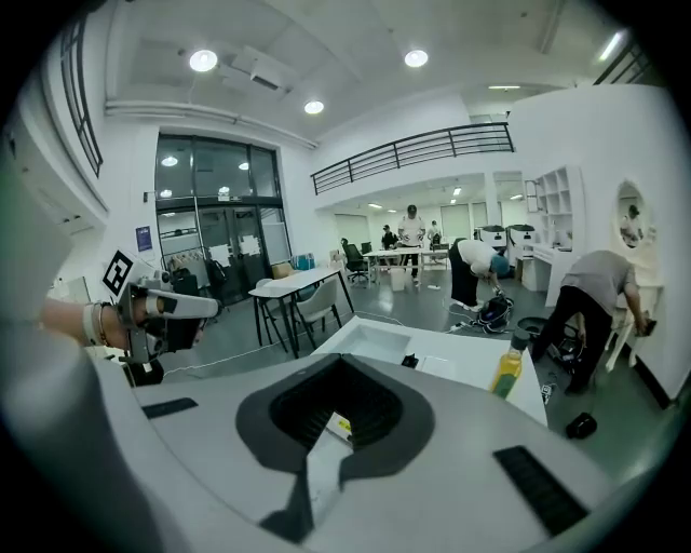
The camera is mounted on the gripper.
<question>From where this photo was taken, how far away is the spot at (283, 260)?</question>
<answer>approx. 472 cm</answer>
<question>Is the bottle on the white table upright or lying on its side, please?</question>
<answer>Upright</answer>
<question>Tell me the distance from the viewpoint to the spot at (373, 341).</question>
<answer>approx. 44 cm</answer>
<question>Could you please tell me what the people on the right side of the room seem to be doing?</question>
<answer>Bending over, handling items</answer>
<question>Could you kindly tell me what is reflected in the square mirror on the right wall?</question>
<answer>The mirror is oval, and it reflects a person</answer>
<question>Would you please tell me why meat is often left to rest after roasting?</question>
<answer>So it keeps its juices</answer>
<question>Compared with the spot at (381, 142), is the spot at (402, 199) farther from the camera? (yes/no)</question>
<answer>yes</answer>
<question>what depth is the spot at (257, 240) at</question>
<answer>approx. 407 cm</answer>
